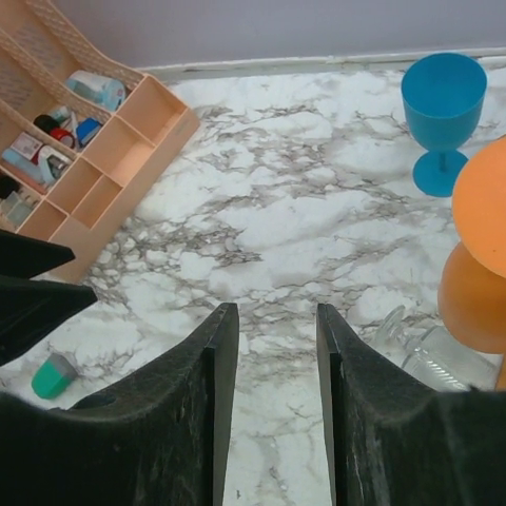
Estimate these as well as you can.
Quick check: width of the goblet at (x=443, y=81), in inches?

~2.8 in

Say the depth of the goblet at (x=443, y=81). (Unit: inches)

~18.9 in

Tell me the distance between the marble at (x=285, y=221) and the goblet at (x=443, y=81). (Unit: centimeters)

~26.8 cm

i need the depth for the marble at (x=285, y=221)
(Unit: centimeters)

~63.6 cm

